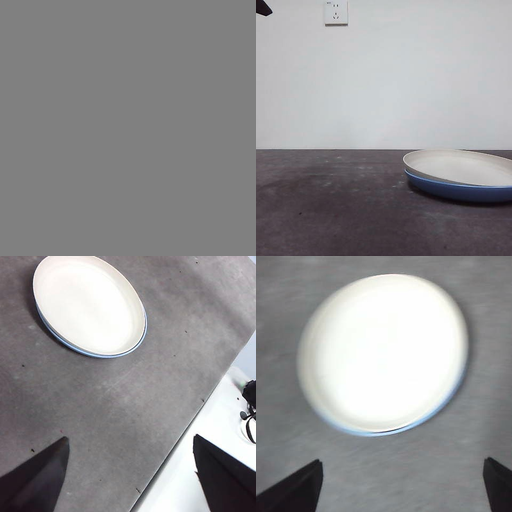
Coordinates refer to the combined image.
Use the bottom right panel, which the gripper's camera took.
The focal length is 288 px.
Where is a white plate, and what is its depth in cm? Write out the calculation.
Location: (382, 351)
Edges: (297, 365), (468, 344)
Apparent size = sqrt((468 - 297)**2 + (365 - 344)**2) = 172 px
Real size ~ 23.4 cm
Depth = focal length * real size / apparent size = 288 * 23.4 / 172 = 39.2 cm
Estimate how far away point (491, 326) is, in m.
0.368
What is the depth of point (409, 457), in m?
0.338
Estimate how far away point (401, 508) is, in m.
0.322
